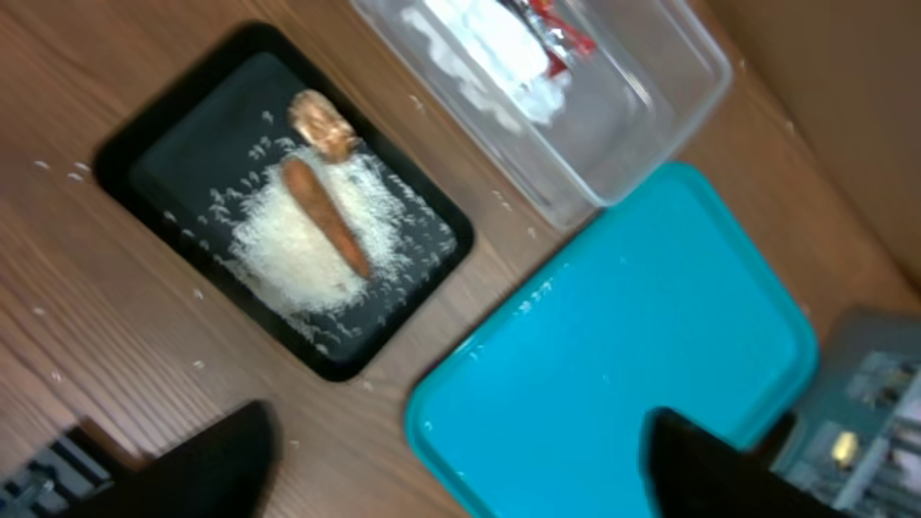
(1) I'm about to grab the black tray. How wide is it? Round it. Write numbers in words.
Solution: Twenty centimetres
(2) What's the real length of the black tray, longest dimension? Round it. Write numbers in words.
Solution: Twenty-eight centimetres
